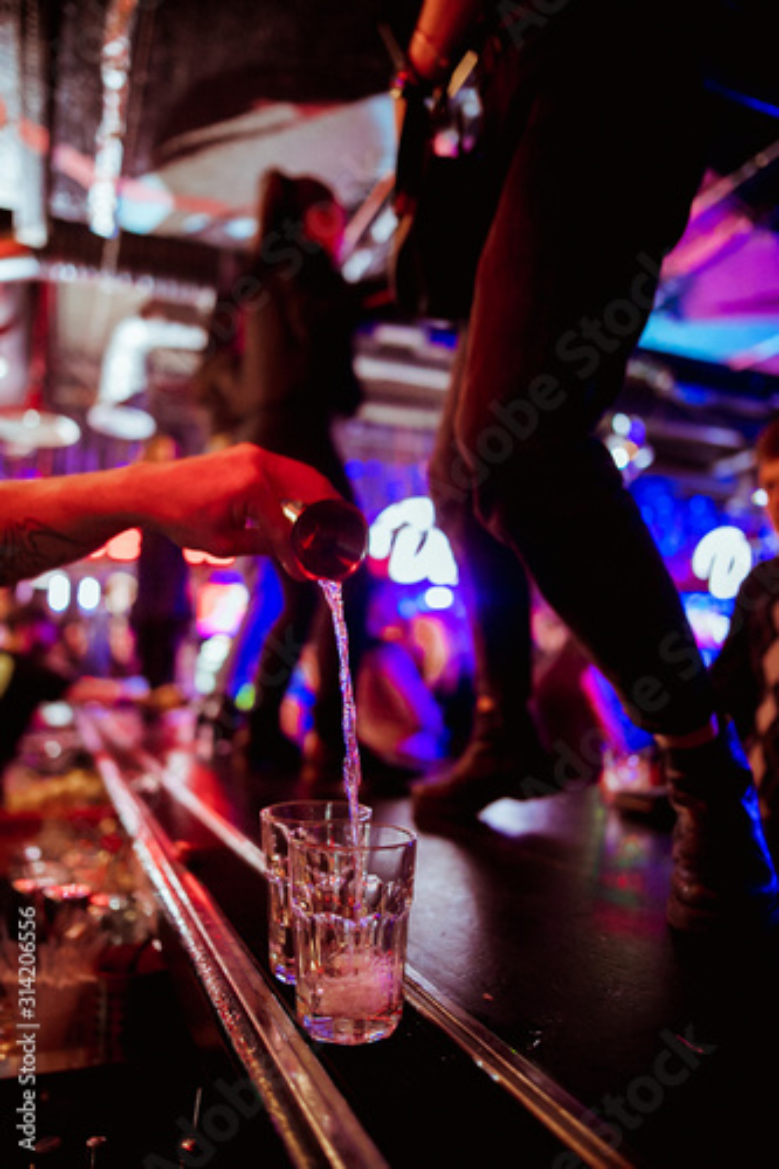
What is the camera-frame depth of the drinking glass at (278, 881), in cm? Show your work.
Edges: (293, 801), (293, 986)
Actual span parallel to the image plane ≈ 18.3 cm
Span in pixels = 986 - 801 = 185 px
Focal length ≈ 820 px
Depth = focal length × actual span / span in pixels = 820 × 18.3 / 185 = 81.1 cm
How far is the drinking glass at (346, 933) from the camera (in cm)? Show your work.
Edges: (348, 821), (348, 1044)
Actual span parallel to the image plane ≈ 18.1 cm
Span in pixels = 1044 - 821 = 223 px
Depth = focal length × actual span / span in pixels = 820 × 18.1 / 223 = 66.6 cm
